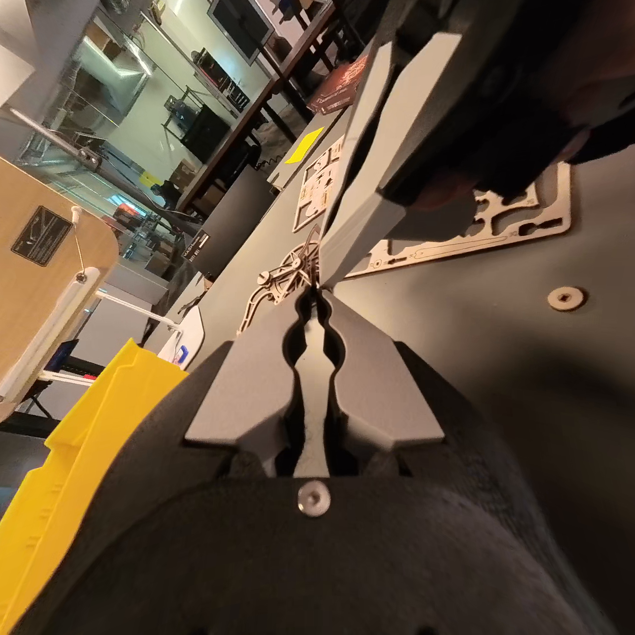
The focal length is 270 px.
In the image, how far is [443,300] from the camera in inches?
6.33

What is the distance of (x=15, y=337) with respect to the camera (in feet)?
1.167

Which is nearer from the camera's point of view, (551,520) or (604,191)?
(551,520)

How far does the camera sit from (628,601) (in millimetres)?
75

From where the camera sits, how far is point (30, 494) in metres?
0.276

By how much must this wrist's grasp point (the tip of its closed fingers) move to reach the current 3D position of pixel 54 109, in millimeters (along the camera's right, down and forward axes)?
(-4068, -3200, 3962)

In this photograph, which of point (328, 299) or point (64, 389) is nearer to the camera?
point (328, 299)

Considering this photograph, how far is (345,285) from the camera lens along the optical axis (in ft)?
0.766

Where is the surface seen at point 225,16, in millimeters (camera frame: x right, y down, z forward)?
(-530, -1742, 1540)

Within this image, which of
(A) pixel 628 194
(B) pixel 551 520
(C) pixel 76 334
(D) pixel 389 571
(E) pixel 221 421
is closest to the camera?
(D) pixel 389 571

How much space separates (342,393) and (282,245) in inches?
12.84

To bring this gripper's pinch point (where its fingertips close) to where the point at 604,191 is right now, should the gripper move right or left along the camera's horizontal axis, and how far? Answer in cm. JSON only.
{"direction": "right", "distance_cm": 13.8}

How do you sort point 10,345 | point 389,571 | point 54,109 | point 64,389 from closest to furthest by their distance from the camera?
1. point 389,571
2. point 10,345
3. point 64,389
4. point 54,109

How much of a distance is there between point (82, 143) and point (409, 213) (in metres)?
6.766

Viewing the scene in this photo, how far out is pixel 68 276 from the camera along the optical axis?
363 millimetres

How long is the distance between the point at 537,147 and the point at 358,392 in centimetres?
8.7

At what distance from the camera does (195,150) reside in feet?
9.090

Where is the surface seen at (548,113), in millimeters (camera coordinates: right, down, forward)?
(62, -55, 72)

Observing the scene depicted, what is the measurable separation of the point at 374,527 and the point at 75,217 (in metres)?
0.469

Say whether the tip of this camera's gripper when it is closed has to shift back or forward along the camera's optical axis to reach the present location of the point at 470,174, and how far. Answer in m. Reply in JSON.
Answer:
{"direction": "back", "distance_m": 0.064}

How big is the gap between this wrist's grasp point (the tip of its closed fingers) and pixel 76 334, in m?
4.542

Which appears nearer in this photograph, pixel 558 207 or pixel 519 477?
pixel 519 477

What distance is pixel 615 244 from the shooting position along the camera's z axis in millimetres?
116

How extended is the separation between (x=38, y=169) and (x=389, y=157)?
719.3cm

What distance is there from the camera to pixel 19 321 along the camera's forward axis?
1.163 feet

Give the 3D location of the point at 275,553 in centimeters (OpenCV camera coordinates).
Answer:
(-0.7, 3.9, 4.4)

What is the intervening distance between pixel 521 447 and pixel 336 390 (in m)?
0.086
